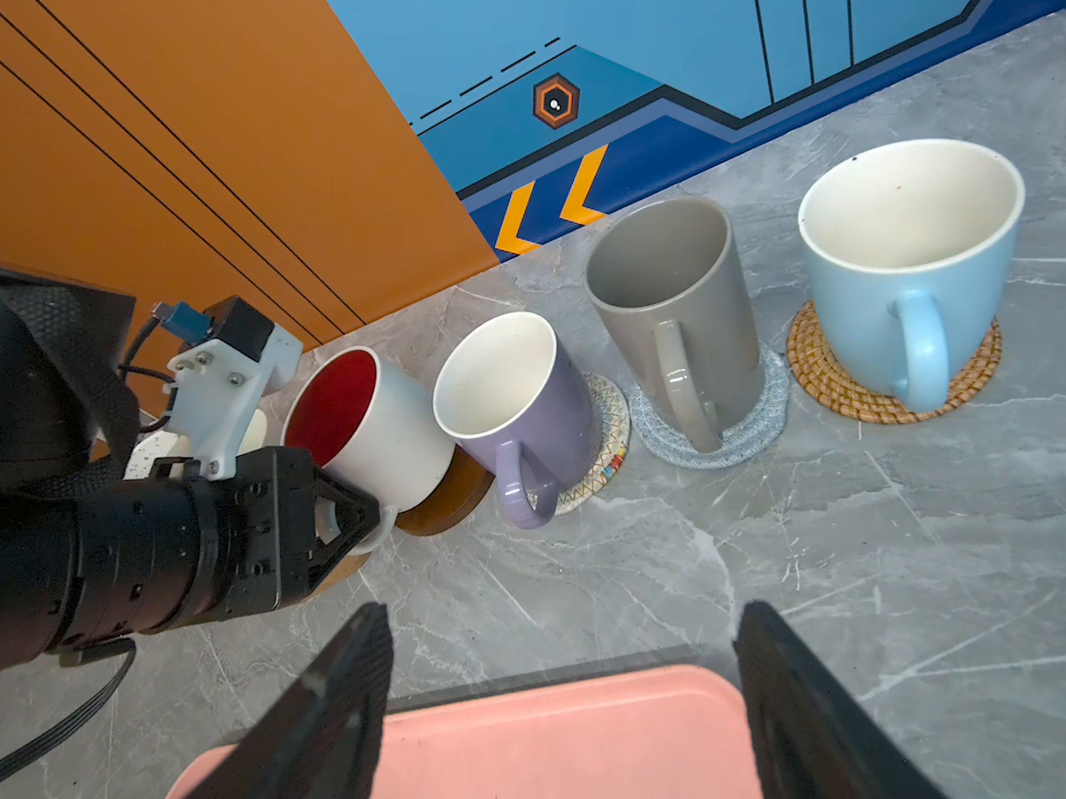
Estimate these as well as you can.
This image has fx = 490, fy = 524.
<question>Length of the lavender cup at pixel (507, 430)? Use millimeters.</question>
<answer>I'd guess 116 mm.</answer>
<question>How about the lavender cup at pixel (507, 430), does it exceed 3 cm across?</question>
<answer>yes</answer>
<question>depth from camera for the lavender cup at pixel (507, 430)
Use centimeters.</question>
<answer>27.1 cm or so.</answer>
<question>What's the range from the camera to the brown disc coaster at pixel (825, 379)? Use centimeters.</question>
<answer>Somewhere near 29.9 cm.</answer>
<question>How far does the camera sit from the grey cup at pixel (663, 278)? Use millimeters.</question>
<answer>Around 302 mm.</answer>
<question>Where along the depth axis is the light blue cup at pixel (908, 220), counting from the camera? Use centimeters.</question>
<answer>The light blue cup at pixel (908, 220) sits about 25.4 cm away.</answer>
